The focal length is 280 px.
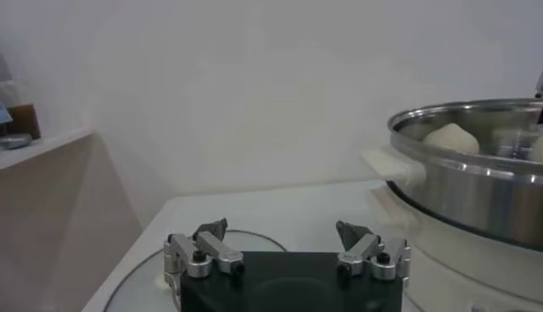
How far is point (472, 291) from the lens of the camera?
10.77 inches

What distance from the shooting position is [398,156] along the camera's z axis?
0.310 m

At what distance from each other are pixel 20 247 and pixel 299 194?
34.69 inches

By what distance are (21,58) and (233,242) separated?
68.1 centimetres

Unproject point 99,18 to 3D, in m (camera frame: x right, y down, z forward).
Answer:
(-0.393, -0.316, 0.627)

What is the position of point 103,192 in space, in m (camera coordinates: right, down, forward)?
(-0.474, 0.100, 0.776)

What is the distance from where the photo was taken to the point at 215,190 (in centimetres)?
74.8

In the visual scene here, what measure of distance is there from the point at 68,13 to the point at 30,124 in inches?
10.40

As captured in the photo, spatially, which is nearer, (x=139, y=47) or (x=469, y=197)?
(x=469, y=197)

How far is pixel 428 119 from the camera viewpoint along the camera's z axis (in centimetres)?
41.6

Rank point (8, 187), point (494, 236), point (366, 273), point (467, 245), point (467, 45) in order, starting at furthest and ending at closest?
point (8, 187) → point (467, 45) → point (467, 245) → point (494, 236) → point (366, 273)

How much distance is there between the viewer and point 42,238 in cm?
84.0

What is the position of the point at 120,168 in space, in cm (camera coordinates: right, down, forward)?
(-41.2, 3.0, 74.8)

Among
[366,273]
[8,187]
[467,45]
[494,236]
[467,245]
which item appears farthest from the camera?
[8,187]

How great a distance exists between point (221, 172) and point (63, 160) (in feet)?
1.429

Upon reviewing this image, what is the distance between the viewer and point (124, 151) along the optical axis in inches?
28.75

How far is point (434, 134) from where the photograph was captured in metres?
0.412

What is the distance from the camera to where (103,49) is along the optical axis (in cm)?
64.9

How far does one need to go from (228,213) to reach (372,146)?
38.0 centimetres

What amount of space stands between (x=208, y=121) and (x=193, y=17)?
0.770ft

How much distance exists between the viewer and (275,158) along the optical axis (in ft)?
2.328

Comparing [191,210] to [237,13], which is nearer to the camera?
[237,13]

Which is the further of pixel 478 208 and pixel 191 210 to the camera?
pixel 191 210
